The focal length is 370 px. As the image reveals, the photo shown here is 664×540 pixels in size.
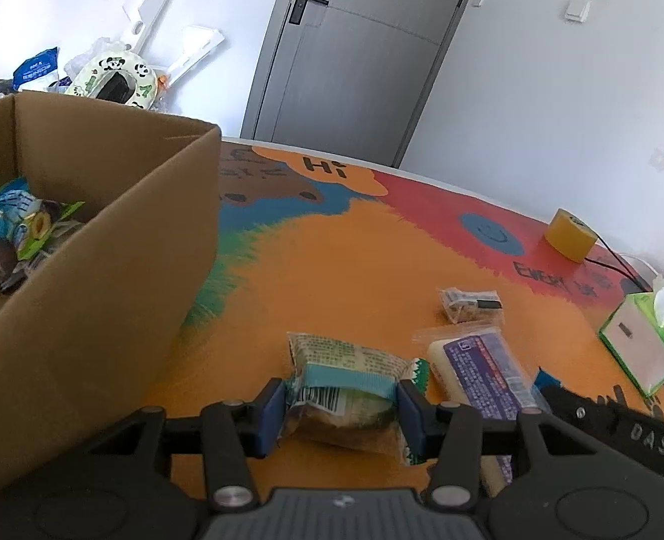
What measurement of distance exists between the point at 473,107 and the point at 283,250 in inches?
55.58

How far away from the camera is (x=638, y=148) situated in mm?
650

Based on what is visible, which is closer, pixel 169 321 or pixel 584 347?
pixel 169 321

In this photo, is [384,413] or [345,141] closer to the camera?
[384,413]

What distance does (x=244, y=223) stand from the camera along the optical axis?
283 millimetres

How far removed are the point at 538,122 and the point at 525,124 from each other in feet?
0.208

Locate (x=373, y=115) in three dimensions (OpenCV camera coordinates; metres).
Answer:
(0.205, -0.792, 1.781)

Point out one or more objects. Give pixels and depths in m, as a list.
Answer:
- green-and-tan snack packet (346, 391): 0.133 m
- purple-labelled bar pack (481, 371): 0.184 m
- open cardboard box (97, 276): 0.082 m

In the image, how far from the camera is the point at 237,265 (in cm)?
24.0

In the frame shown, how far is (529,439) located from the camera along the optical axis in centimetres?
7.4

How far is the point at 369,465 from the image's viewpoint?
0.153 m

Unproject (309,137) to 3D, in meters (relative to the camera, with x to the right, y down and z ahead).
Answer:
(-0.115, -0.673, 1.805)

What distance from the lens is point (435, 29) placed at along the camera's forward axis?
1.513m

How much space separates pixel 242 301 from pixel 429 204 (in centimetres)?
29.0

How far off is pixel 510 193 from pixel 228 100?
1299 mm

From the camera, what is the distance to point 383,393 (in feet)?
0.437

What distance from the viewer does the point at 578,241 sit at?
454 mm

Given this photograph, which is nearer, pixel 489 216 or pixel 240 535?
pixel 240 535
